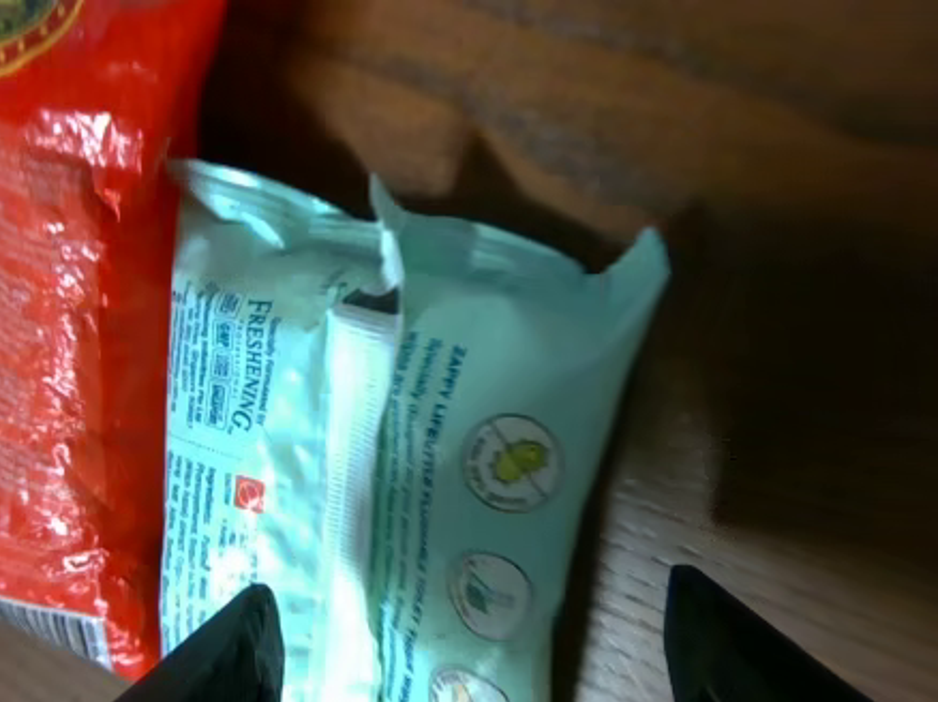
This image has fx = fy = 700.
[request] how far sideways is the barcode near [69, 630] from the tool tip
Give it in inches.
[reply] 2.9 inches left
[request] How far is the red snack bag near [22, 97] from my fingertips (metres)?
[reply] 0.100 metres
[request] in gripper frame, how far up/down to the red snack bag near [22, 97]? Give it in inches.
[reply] 2.6 inches up
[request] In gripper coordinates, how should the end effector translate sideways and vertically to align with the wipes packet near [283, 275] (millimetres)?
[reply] 26 millimetres left; 42 millimetres up
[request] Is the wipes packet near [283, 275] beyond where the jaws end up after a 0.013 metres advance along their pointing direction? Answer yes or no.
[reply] Yes
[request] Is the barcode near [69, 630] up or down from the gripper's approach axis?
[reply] Down
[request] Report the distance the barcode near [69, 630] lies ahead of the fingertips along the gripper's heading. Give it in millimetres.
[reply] 29 millimetres
